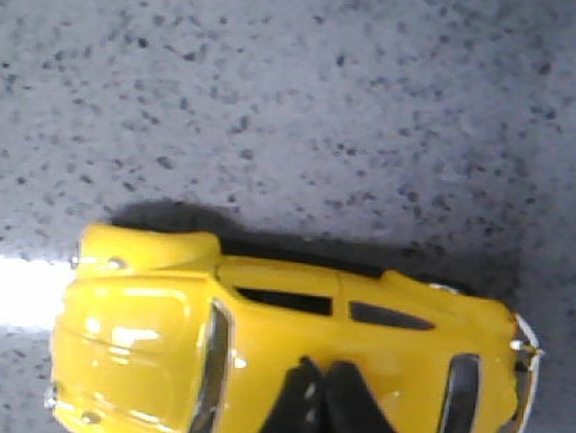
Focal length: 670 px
Q: Need the closer of the spot at pixel (13, 273) and the spot at pixel (256, 293) to the camera.
A: the spot at pixel (256, 293)
Q: What is the depth value of the beetle @ (158, 357)?
A: roughly 13.1 centimeters
Q: The spot at pixel (13, 273) and the beetle @ (158, 357): distance?
A: roughly 5.3 centimeters
Q: Please tell me the depth of the spot at pixel (123, 125) as seen from the camera.
A: roughly 16.1 centimeters
Q: what's the real distance the spot at pixel (352, 370) to the spot at pixel (159, 11)
A: roughly 9.5 centimeters
Q: Estimate the real-world distance between the spot at pixel (216, 248) and the spot at pixel (123, 125).
A: roughly 4.0 centimeters
